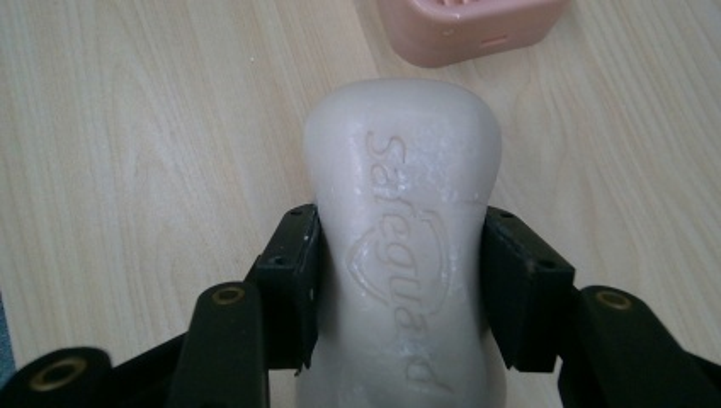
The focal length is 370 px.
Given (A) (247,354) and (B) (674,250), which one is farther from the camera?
(B) (674,250)

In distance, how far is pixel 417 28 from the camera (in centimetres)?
15.5

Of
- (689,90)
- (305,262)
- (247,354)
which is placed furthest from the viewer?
(689,90)

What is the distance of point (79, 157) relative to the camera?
0.163 m

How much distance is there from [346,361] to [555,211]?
0.443 ft

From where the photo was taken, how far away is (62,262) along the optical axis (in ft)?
0.511

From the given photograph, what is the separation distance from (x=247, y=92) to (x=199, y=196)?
2.07 inches

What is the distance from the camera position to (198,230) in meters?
0.161

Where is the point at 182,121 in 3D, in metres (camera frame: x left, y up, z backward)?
(0.080, 0.038, -0.167)

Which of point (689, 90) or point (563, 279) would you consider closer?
point (563, 279)

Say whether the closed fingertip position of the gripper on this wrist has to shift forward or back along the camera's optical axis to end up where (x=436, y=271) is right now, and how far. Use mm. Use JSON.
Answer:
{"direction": "back", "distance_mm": 36}

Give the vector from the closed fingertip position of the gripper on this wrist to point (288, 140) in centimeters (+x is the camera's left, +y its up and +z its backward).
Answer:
(4.1, 3.8, -5.6)

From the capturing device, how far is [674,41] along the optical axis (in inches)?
7.31

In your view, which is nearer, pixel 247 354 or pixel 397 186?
pixel 247 354

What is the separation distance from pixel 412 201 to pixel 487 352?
0.123 feet

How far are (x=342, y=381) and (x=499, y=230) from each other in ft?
0.153

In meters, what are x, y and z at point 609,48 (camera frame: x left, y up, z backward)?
(-0.126, 0.079, -0.184)

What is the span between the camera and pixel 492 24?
157 millimetres

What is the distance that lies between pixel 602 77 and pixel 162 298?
0.230 metres

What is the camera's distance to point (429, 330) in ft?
0.245

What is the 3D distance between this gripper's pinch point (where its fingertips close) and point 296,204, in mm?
64

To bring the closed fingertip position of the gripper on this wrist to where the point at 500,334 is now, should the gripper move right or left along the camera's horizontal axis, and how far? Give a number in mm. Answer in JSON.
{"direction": "right", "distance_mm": 21}

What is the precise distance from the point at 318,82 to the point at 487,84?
8.1cm

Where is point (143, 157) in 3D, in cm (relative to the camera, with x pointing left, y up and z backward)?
(9.6, 2.1, -16.4)

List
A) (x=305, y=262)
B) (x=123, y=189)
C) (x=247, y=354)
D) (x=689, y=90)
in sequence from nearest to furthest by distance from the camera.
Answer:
(x=247, y=354)
(x=305, y=262)
(x=123, y=189)
(x=689, y=90)

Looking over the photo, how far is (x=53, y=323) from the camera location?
152 mm

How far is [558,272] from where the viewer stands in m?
0.067
